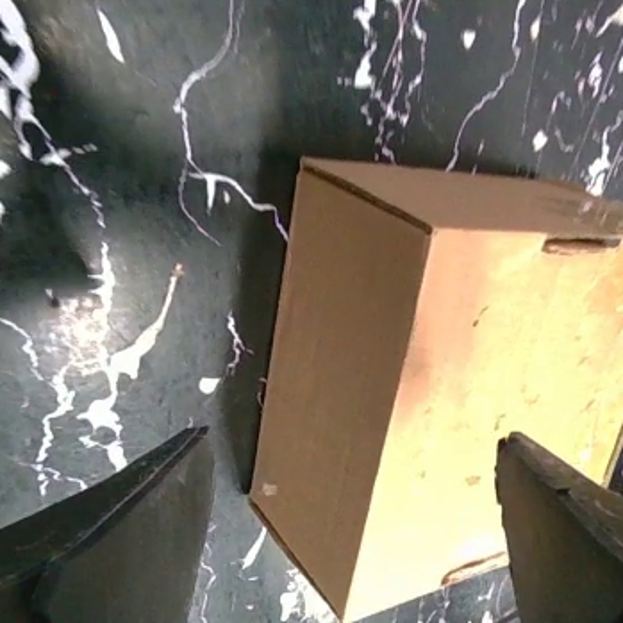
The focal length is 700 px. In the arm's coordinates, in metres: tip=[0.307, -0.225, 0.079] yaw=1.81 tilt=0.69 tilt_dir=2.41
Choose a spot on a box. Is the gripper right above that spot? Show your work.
Box: at (463, 311)
Spot straight below the gripper: (220, 325)
Offset right in the picture ≈ 0.035 m
Offset up in the picture ≈ 0.020 m
Picture right, in the arm's axes = (cos(yaw), sin(yaw)) = (cos(1.81), sin(1.81)) = (-0.237, 0.972)
Picture up, in the arm's axes = (-sin(yaw), cos(yaw)) = (-0.972, -0.237)
Move = offset right × picture right + offset up × picture up = 0.035 × (-0.237, 0.972) + 0.020 × (-0.972, -0.237) = (-0.028, 0.029) m
New position = tip + move = (0.307, -0.225) + (-0.028, 0.029) = (0.279, -0.196) m
Length of the move = √((-0.028)² + 0.029²) = 0.040 m
Lined up (within 0.02 m)? 0.040 ≥ 0.02, so no
